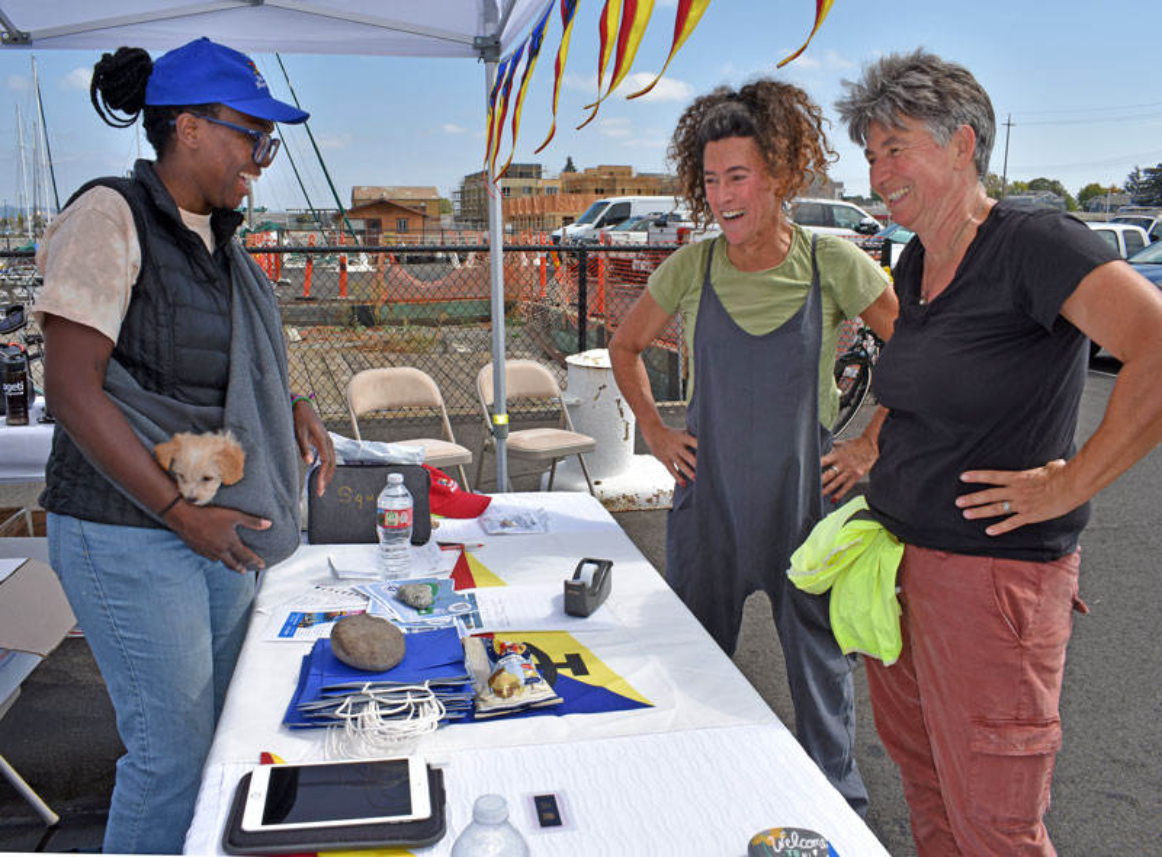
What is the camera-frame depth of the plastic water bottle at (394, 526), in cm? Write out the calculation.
Edges: (394, 473), (394, 580)
Real span across the line of sight ≈ 27.9 cm
Span in the image = 580 - 473 = 107 px
Focal length ≈ 870 px
Distance from the camera = focal length · real span / span in the image = 870 · 27.9 / 107 = 226.9 cm
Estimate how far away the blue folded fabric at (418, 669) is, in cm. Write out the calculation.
Edges: (290, 703), (475, 695)
Real span across the line of sight ≈ 33.7 cm
Span in the image = √((475 - 290)² + (703 - 695)²) = 185 px
Distance from the camera = focal length · real span / span in the image = 870 · 33.7 / 185 = 158.5 cm
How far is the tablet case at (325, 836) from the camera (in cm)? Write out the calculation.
Edges: (228, 812), (445, 812)
Real span across the line of sight ≈ 29.0 cm
Span in the image = 445 - 228 = 217 px
Distance from the camera = focal length · real span / span in the image = 870 · 29.0 / 217 = 116.3 cm
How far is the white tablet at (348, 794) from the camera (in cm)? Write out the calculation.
Edges: (245, 799), (429, 788)
Real span across the line of sight ≈ 26.4 cm
Span in the image = √((429 - 245)² + (799 - 788)²) = 184 px
Distance from the camera = focal length · real span / span in the image = 870 · 26.4 / 184 = 124.8 cm
